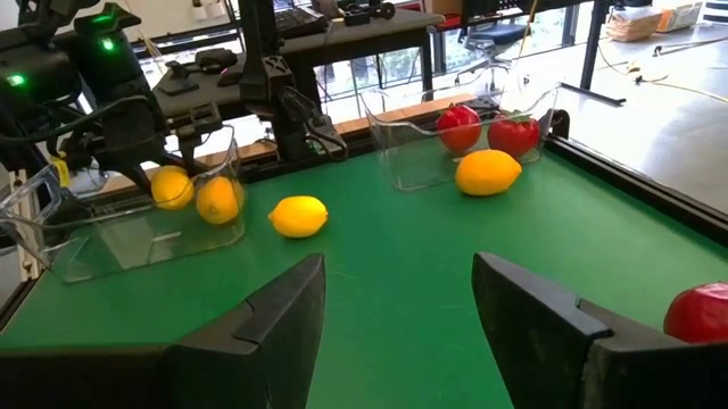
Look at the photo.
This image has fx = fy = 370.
Cropping slivers off the image's lower edge, which object is lost sooner, the red tomato-like fruit located at (696,318) or the lemon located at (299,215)? Answer: the red tomato-like fruit
Which side of the lemon, left or right in the camera view, faces away from the red tomato-like fruit located at (696,318)? Answer: left
With only the camera's flash as light, would the red tomato-like fruit located at (696,318) receive less flash light than the lemon? Answer: no
If you widened the canvas to add room next to the red tomato-like fruit located at (696,318) on the side away from the lemon, which edge would you extend, right or left? Answer: right
If this were one lens of a stereo pair, which would show the smaller disparity between left and right images: the red tomato-like fruit located at (696,318) or the lemon? Answer: the lemon
